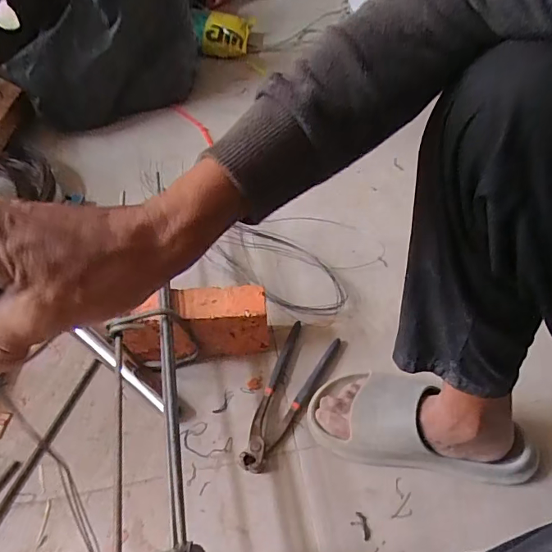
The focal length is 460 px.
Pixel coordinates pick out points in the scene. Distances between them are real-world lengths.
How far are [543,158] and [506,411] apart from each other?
31.1 cm

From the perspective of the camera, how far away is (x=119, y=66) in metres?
1.03

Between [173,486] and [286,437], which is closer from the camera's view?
[173,486]

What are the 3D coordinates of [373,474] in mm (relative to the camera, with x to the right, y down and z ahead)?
(120, 244, 545)

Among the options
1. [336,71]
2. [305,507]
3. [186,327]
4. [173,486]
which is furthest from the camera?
[186,327]

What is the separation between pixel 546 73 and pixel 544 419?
1.657ft

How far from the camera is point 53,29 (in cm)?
91.2

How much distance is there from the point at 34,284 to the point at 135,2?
91.9cm

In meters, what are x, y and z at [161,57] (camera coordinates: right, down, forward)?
(-0.247, -0.473, 1.053)

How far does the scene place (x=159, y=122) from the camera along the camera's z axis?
1002 mm

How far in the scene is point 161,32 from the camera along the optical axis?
3.337 feet

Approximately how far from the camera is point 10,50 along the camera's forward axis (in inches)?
34.39

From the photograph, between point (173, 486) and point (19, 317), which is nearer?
point (19, 317)

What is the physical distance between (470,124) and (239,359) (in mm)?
474

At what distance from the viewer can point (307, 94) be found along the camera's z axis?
0.825 ft

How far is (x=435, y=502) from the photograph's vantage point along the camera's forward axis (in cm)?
52.7

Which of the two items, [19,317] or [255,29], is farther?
[255,29]

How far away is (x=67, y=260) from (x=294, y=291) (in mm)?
559

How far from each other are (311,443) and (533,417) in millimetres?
300

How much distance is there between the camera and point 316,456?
0.57 meters

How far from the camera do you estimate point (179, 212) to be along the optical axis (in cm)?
24.0

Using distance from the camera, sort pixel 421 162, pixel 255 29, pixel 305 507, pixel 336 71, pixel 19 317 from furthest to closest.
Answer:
pixel 255 29 → pixel 305 507 → pixel 421 162 → pixel 336 71 → pixel 19 317

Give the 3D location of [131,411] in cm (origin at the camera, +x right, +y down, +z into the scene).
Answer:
(-18.6, 17.8, 60.3)
